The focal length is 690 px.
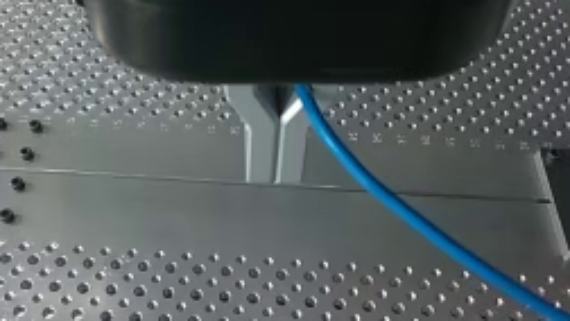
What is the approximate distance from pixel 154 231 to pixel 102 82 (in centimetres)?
16.6

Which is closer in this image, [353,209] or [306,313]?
[306,313]

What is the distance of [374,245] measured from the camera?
1.703 ft

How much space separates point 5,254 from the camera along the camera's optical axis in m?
0.48

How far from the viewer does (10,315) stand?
457 mm

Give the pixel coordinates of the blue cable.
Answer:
(435, 243)

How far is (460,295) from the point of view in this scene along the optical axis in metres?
0.50

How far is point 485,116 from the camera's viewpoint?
24.00 inches

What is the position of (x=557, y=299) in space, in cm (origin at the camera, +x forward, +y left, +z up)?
(50.6, -18.9, -9.7)

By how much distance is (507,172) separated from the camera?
0.57 meters

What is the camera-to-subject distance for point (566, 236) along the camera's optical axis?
53.4 centimetres

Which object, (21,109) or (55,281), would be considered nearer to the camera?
(55,281)

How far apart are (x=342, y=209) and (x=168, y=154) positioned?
14.6 centimetres

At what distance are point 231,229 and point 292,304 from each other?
0.07 metres

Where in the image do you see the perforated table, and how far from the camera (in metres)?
[71, 301], 0.467 metres

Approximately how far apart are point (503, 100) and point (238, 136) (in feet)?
0.78

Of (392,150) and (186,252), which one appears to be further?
(392,150)

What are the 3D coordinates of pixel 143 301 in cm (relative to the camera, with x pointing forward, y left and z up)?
(47.3, 9.8, -9.8)

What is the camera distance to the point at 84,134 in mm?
560
